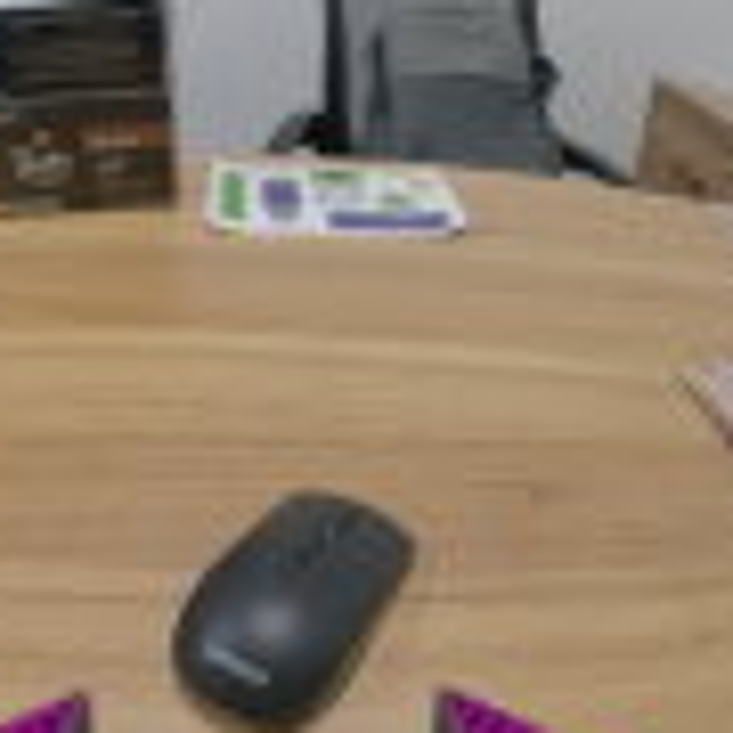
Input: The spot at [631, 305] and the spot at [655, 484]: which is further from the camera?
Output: the spot at [631, 305]
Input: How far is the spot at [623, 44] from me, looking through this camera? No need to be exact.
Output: 1576 mm
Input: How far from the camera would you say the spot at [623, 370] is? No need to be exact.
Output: 413 mm
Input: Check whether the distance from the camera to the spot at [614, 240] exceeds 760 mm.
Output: no
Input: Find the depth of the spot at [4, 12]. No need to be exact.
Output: 422 mm
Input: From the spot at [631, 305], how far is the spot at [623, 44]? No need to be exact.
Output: 1416 mm
